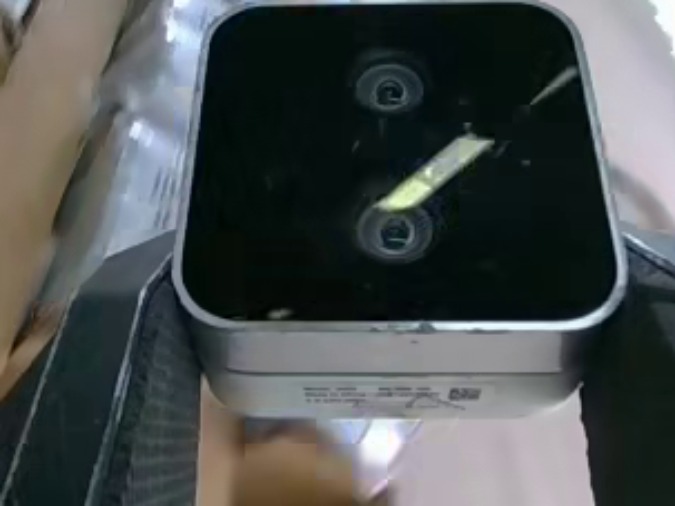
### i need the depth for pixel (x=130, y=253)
9.5 cm

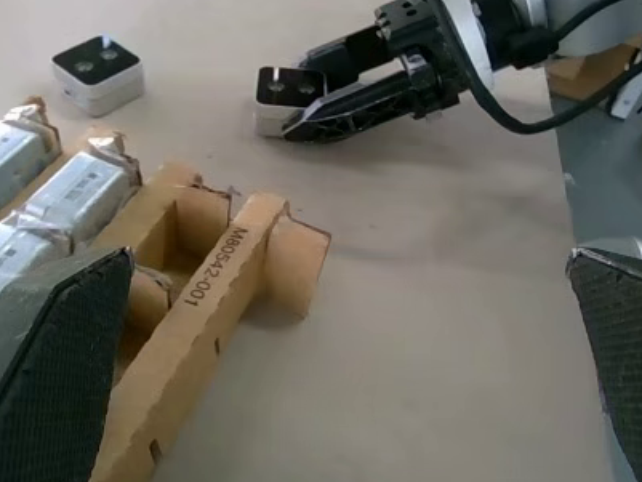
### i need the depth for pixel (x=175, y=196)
26.5 cm

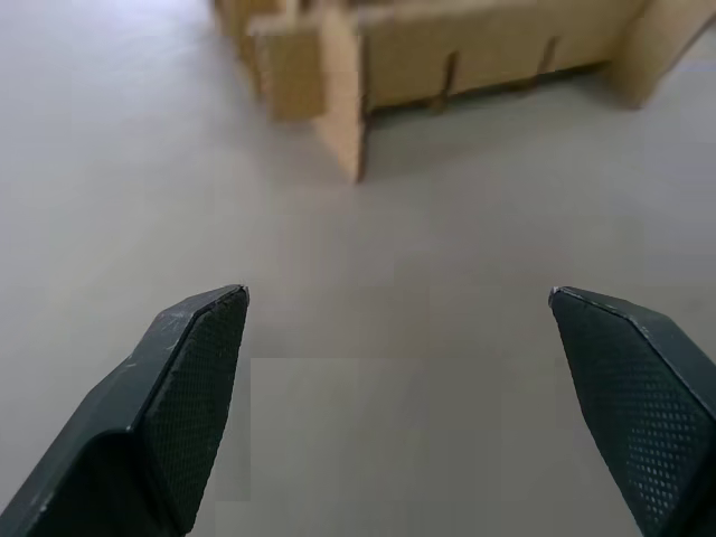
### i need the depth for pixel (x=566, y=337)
9.7 cm

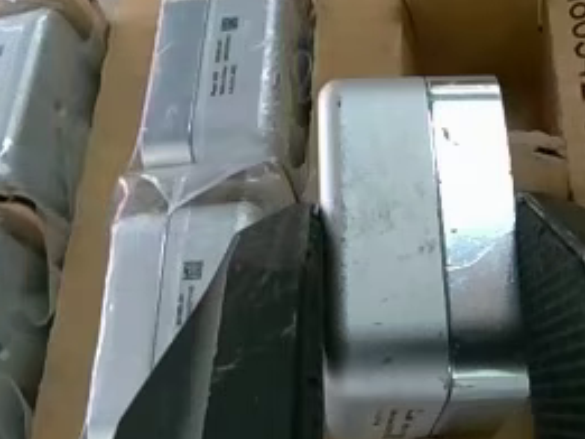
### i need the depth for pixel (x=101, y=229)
15.7 cm

